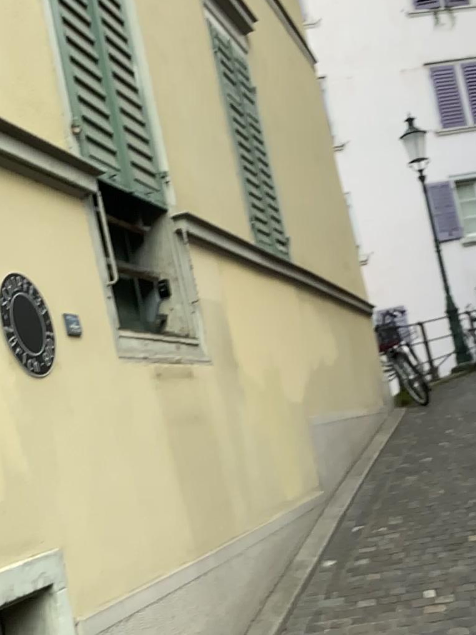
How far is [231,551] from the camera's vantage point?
4.57m

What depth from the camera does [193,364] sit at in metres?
4.69

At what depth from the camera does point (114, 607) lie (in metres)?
3.31

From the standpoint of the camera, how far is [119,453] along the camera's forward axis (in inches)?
145

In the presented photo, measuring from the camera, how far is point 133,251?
471 centimetres

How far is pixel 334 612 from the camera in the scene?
14.9 feet

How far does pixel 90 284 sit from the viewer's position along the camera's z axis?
12.7ft

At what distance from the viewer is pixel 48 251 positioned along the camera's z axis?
3575mm

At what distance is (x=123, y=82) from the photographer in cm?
502
